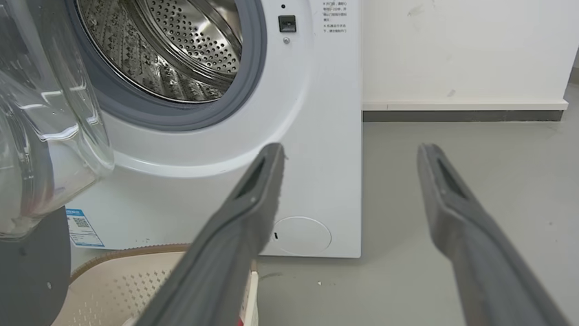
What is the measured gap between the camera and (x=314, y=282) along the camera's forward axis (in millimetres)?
685

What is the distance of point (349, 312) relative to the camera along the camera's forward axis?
0.62m

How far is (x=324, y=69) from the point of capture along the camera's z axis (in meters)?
0.45

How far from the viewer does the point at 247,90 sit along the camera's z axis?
0.51m

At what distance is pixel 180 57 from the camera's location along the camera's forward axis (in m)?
0.86

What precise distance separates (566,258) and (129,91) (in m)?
0.89

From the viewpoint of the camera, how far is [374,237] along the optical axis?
748mm

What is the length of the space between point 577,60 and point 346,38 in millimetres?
1457

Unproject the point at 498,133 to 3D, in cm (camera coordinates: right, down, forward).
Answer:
(66.1, -9.2, 99.5)

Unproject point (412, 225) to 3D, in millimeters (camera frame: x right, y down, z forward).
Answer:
(280, 144, 760)

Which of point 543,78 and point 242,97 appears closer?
point 242,97

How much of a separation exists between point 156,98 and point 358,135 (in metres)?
0.36

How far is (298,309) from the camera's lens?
64.7 centimetres

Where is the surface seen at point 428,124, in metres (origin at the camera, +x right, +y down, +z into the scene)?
(0.460, -0.126, 1.084)

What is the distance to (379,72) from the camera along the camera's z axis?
102.4cm

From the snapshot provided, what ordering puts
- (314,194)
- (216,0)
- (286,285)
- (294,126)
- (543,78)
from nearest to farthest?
(294,126) < (314,194) < (286,285) < (216,0) < (543,78)

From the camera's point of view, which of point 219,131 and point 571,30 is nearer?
point 219,131

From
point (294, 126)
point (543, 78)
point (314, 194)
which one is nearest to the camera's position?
point (294, 126)

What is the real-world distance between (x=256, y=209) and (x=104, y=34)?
0.79 metres

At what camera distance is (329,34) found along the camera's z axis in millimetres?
419

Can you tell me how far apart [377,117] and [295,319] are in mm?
705

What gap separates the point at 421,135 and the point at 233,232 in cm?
104.4

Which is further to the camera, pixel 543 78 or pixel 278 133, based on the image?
pixel 543 78
